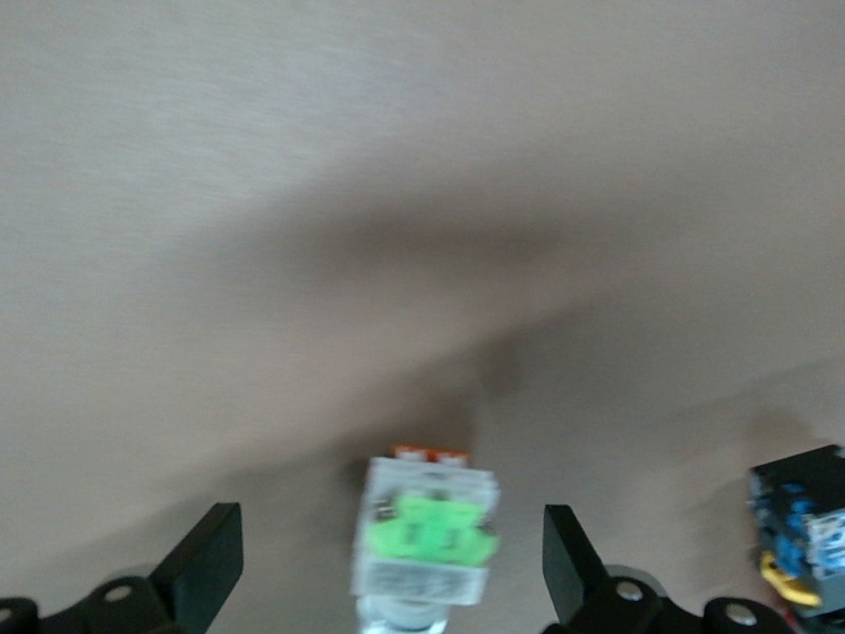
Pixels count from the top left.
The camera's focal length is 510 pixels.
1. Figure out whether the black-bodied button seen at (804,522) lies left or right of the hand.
Right, I think.
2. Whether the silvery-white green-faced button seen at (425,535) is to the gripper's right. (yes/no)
Yes
